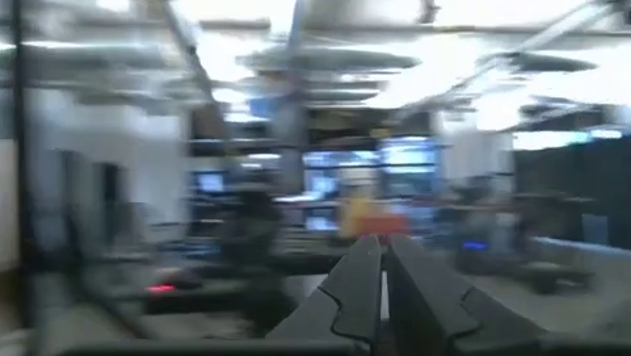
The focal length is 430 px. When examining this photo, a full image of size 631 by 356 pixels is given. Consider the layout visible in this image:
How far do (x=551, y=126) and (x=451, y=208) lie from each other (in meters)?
1.45

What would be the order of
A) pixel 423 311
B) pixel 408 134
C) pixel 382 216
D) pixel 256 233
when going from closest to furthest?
pixel 423 311
pixel 256 233
pixel 382 216
pixel 408 134

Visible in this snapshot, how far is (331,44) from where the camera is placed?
4.73m

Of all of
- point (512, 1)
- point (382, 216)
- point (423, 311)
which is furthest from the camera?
point (512, 1)

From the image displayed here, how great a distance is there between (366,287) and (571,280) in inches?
187.51

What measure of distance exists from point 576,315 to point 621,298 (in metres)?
0.64

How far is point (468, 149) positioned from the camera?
16.318 ft

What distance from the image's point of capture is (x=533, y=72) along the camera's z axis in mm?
4675

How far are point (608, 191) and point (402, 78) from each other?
2.56 m

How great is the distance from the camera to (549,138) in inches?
182.57

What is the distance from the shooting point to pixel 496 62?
4.73m

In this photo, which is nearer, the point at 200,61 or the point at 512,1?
the point at 512,1

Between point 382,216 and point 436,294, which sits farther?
point 382,216

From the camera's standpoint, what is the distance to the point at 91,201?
14.052 ft

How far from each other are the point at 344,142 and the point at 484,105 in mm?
3856

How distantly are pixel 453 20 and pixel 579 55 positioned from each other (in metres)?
1.49

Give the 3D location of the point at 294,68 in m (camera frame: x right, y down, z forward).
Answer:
(-0.227, -1.239, 4.898)

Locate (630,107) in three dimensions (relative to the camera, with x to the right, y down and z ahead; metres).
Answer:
(3.399, -0.764, 4.339)

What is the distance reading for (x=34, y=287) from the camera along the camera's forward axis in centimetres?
68.2

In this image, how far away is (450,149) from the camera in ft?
16.57

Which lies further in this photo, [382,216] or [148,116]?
[148,116]

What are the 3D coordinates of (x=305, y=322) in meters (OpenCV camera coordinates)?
(-0.001, 0.022, 0.064)

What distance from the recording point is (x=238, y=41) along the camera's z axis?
4.68 m
